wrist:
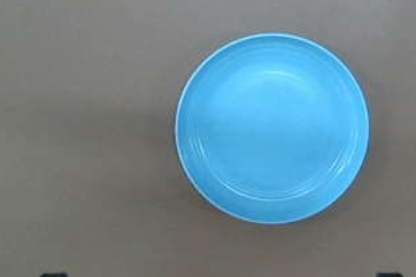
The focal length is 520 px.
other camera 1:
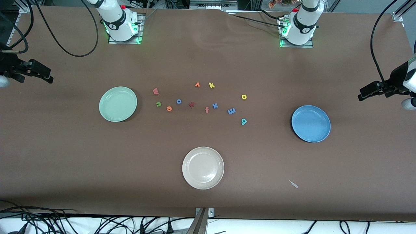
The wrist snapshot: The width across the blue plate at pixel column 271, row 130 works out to 198 mm.
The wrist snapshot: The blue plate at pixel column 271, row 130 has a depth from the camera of 549 mm.
